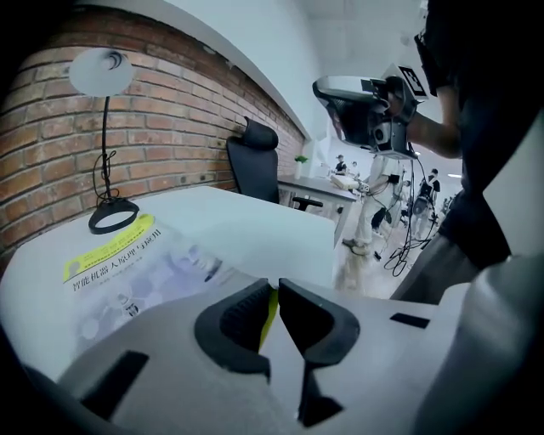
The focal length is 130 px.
Prompt: Depth to point (259,242), please. (Unit: cm) Answer in JSON.
Response: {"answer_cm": 24.4}

Prompt: What depth does the camera see point (269,191) at? (Unit: cm) Answer in JSON.
Response: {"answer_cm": 90.6}

Prompt: What depth does the camera see point (385,232) at? (Unit: cm) Answer in JSON.
Response: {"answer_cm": 198.1}

Prompt: Range to point (196,200)? (Unit: cm) Answer in JSON.
Response: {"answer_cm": 39.8}

